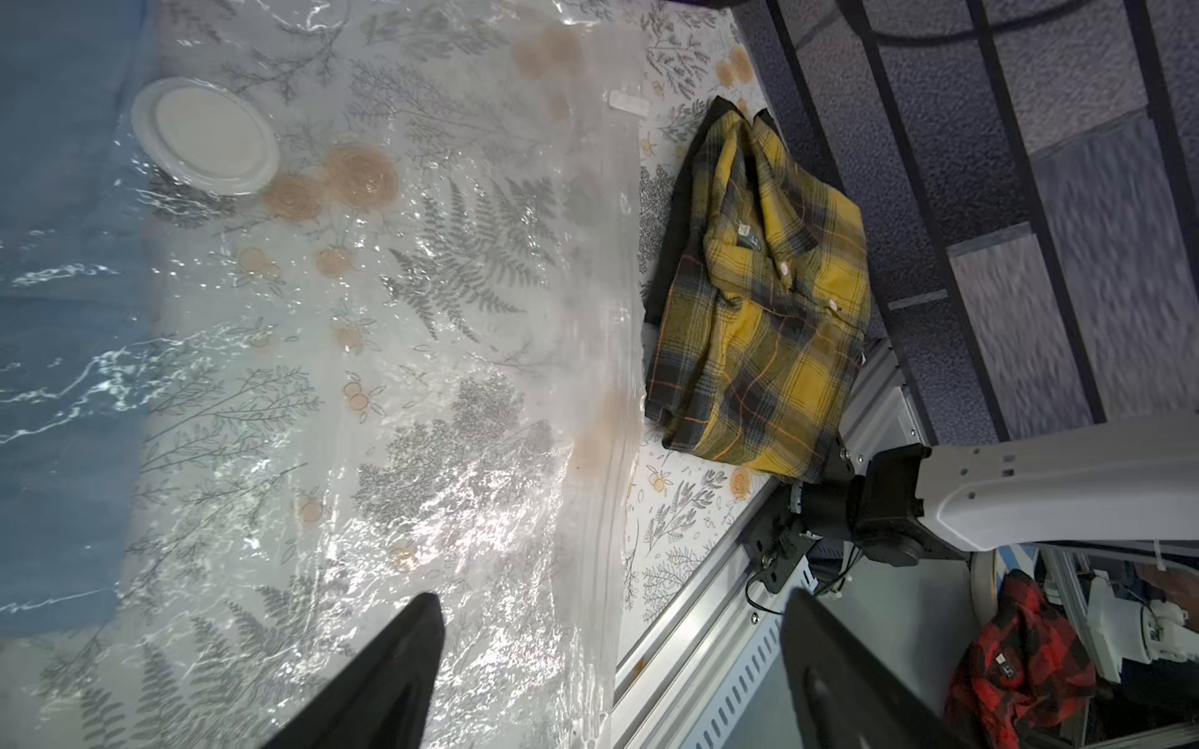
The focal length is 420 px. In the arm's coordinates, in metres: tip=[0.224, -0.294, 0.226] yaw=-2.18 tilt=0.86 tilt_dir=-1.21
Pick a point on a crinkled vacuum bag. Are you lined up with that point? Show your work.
Crinkled vacuum bag: pixel (343, 381)
Where the gripper would land if lowered straight down: (423, 516)
Error right in the picture ≈ -0.052 m
Error up in the picture ≈ 0.077 m
Picture right, in the arm's axes = (cos(yaw), sin(yaw)) = (cos(-2.18), sin(-2.18)) = (-0.572, -0.820)
Picture up, in the arm's axes = (-sin(yaw), cos(yaw)) = (0.820, -0.572)
Move = error right × picture right + error up × picture up = -0.052 × (-0.572, -0.820) + 0.077 × (0.820, -0.572) = (0.093, -0.001) m
Target = tip + move = (0.224, -0.294) + (0.093, -0.001) = (0.317, -0.295) m
Distance to move = √(0.093² + (-0.001)²) = 0.093 m
Lined up (within 0.02 m)? 0.093 ≥ 0.02, so no
